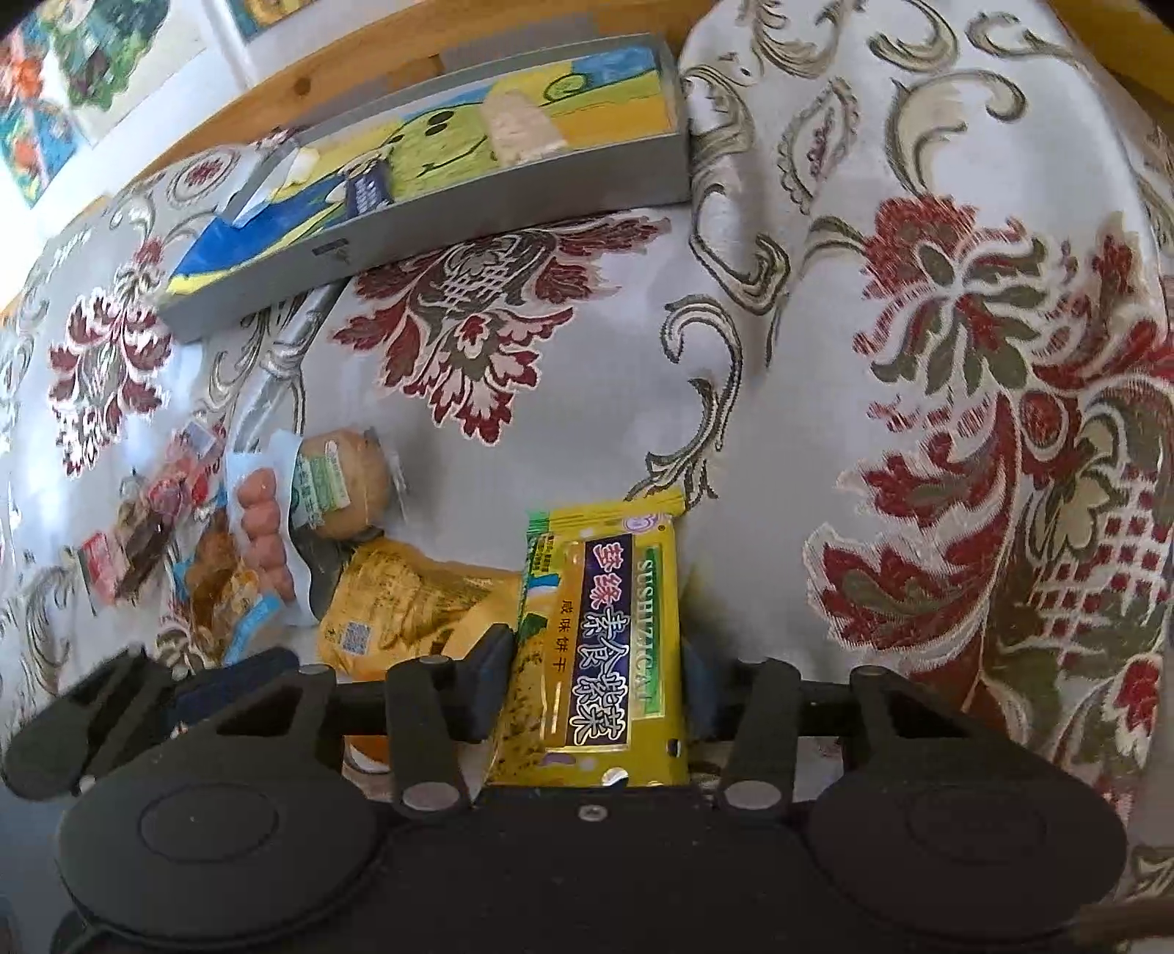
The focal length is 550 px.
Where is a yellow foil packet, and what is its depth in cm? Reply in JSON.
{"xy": [593, 710], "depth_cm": 11.5}
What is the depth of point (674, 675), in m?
0.118
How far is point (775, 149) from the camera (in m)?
0.208
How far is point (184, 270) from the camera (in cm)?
28.8
